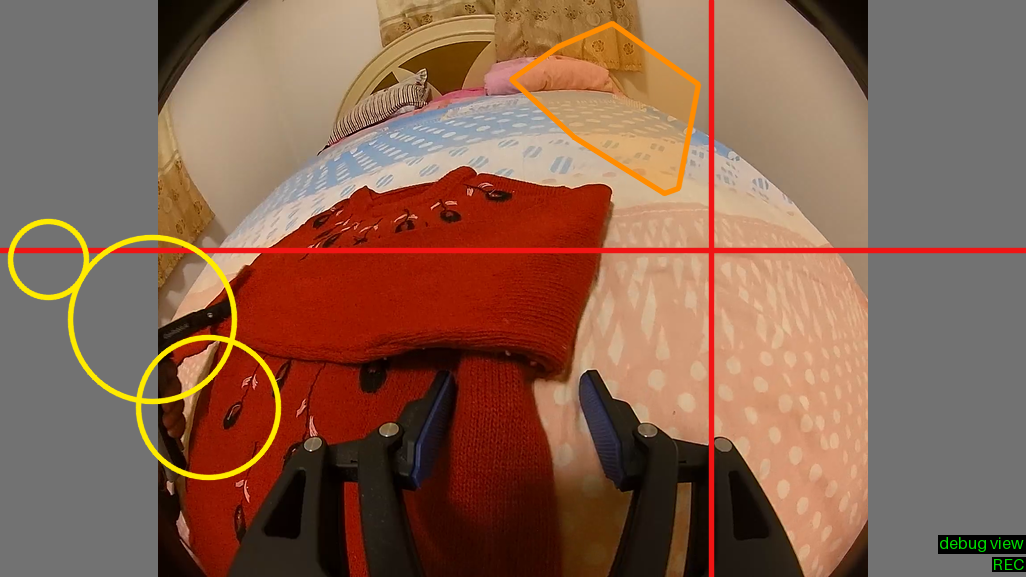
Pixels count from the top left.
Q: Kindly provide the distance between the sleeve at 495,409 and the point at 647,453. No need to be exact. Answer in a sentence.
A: Measured in 3D, the distance from the sleeve at 495,409 to the point at 647,453 is 0.06 m.
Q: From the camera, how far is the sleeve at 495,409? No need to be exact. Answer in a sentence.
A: Along the camera's viewing axis, the sleeve at 495,409 is 0.10 m out.
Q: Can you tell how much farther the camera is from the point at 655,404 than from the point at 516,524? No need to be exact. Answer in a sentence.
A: From the viewpoint, the point at 655,404 is farther than the point at 516,524 by approximately 0.03 m.
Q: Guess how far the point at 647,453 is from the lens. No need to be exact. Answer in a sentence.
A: The point at 647,453 lies at roughly 0.06 m from the camera.
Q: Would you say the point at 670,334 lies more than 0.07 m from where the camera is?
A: yes
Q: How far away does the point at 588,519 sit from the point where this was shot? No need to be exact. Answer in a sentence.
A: Looking through the camera, the point at 588,519 is about 0.08 m away.
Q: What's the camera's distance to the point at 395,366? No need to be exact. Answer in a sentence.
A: The depth of the point at 395,366 is 0.13 m.
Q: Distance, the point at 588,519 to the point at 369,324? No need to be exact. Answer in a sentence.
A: The real-world distance between the point at 588,519 and the point at 369,324 is approximately 0.14 m.
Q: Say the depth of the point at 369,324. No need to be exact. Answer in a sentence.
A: From where the picture was taken, the point at 369,324 is about 0.14 m away.
